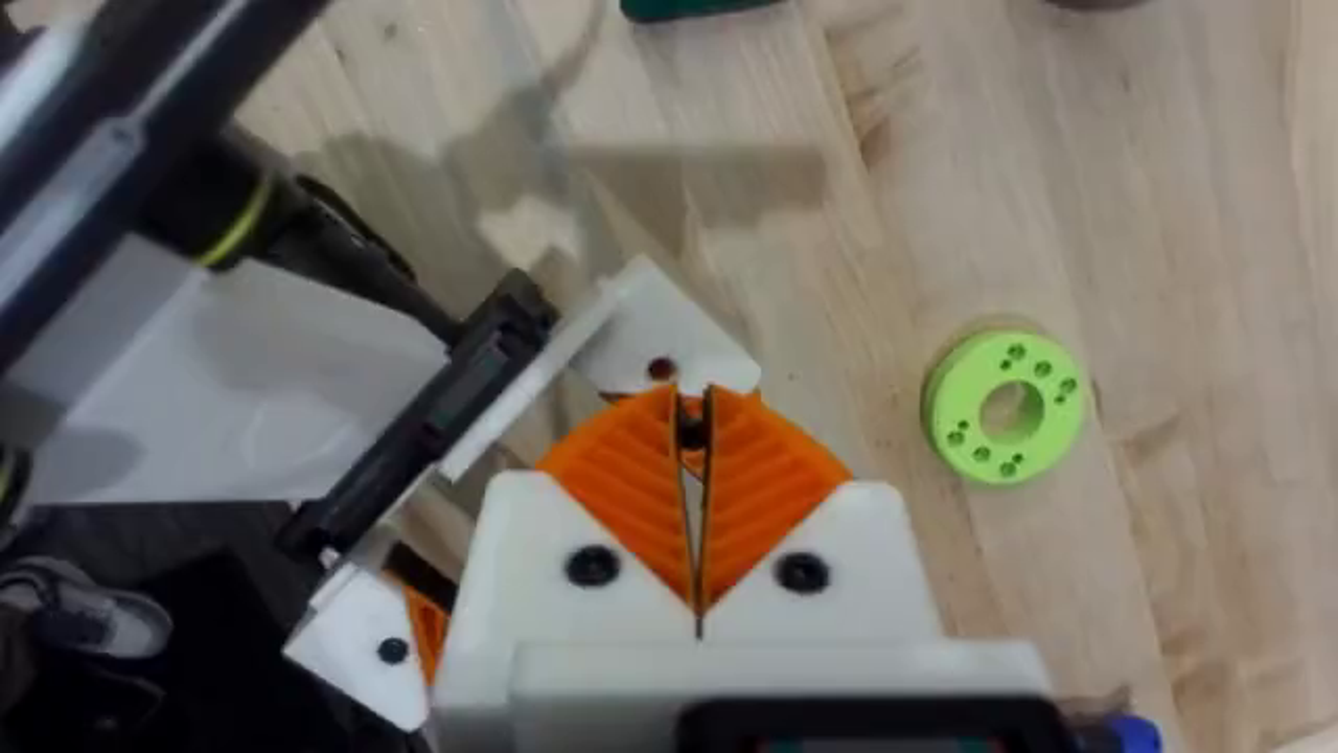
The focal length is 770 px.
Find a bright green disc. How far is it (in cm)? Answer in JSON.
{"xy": [1010, 364], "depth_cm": 41.7}
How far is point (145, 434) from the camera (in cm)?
14.9
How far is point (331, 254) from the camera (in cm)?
22.3
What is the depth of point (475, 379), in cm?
21.5
